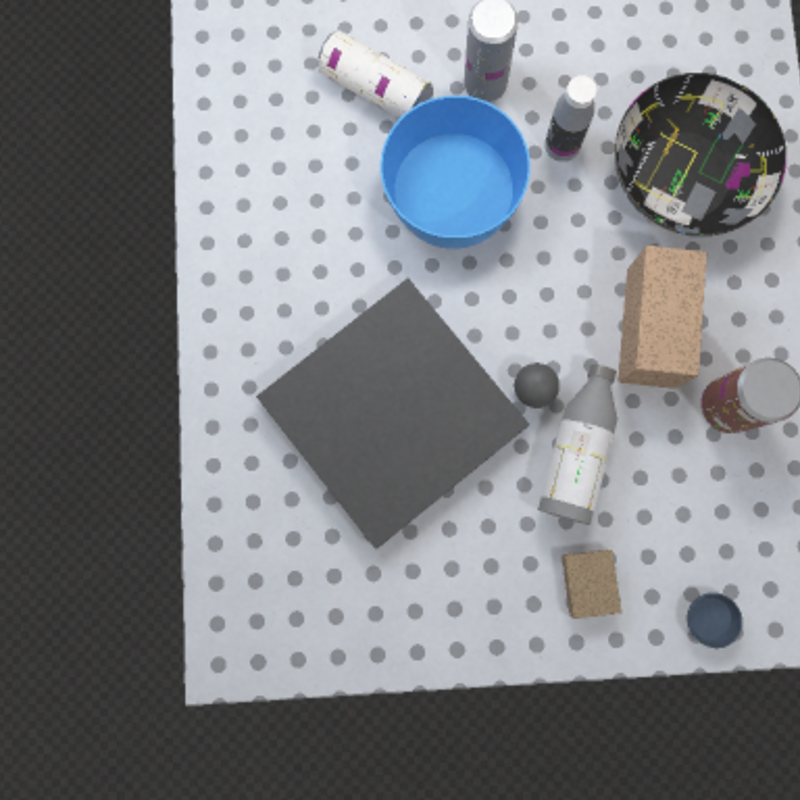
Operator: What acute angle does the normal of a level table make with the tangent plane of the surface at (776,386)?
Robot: approx. 90°
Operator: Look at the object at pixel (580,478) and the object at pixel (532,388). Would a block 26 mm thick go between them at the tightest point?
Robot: no
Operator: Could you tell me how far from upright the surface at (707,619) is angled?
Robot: approx. 90°
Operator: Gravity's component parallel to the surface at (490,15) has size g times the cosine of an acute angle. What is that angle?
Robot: approx. 90°
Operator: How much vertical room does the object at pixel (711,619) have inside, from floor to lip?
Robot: approx. 15 mm
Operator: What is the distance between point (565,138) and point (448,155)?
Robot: approx. 141 mm
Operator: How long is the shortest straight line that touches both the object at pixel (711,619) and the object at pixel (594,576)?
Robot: approx. 73 mm
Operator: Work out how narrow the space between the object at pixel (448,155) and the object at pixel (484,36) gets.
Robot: approx. 33 mm
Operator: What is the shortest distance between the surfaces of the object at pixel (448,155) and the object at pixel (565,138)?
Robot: approx. 39 mm
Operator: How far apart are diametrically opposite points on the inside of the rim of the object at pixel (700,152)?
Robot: approx. 188 mm
